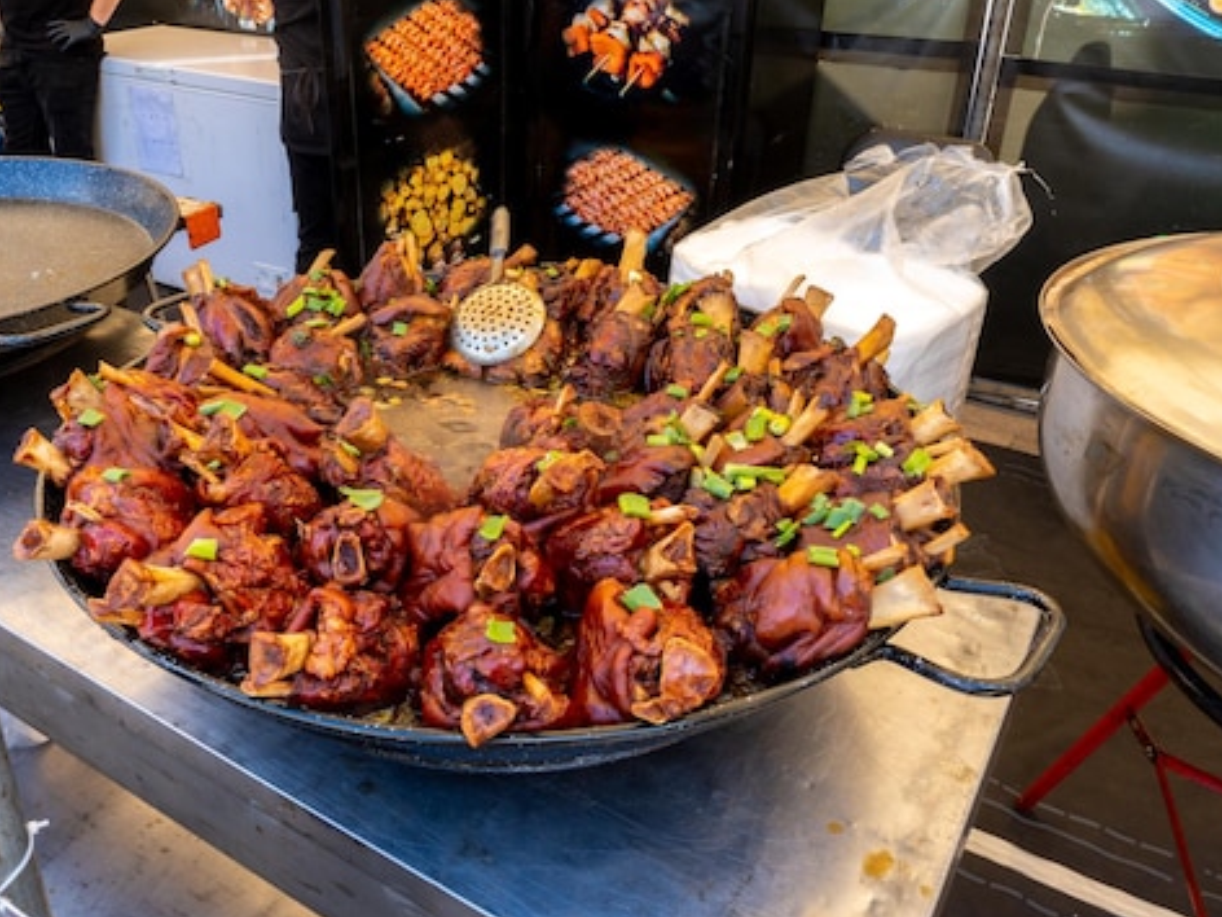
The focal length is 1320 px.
Query: For this photo, is the pile of meat or the red metal stand leg at <1179, 840> closer to the camera?
Result: the pile of meat
Query: For this photo, is the point at <933, 519> or the white cooler box closer to the camera?
Result: the point at <933, 519>
Query: Range to the point at <423, 99>? A rough figure will do.
Result: 2.8 m or so.
Query: the point at <1158, 172> further than 4.7 m from cam
Reply YES or NO.
Result: NO
Query: Could you estimate how far the point at <542, 154> is from the camera? A rough figure will do.
Result: Close to 3.0 m.
Query: Estimate how far the pile of meat at <552, 537> lies from the point at <1158, 172> in the physical scene. A rough figure will do.
Result: About 2.2 m.
